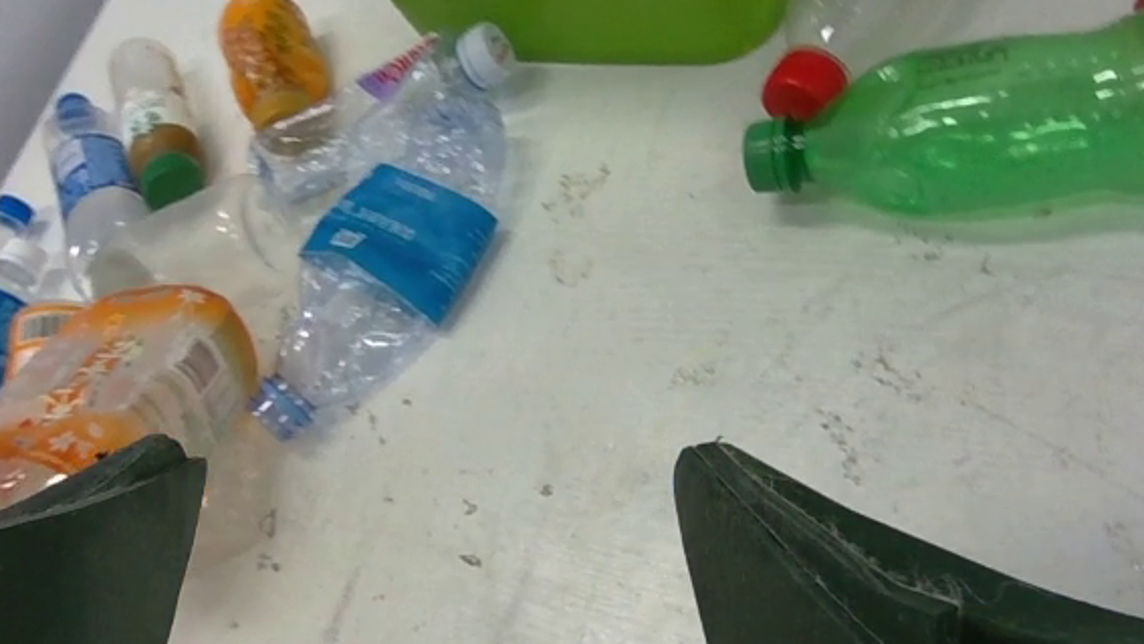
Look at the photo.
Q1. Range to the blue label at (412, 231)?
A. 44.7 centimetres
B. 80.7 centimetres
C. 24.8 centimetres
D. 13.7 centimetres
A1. A

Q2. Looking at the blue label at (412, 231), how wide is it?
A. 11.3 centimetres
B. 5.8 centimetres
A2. B

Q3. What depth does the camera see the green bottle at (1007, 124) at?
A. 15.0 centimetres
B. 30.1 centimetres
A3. B

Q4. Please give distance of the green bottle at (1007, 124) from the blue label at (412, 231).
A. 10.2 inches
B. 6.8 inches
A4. A

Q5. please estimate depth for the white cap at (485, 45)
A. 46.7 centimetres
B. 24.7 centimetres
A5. A

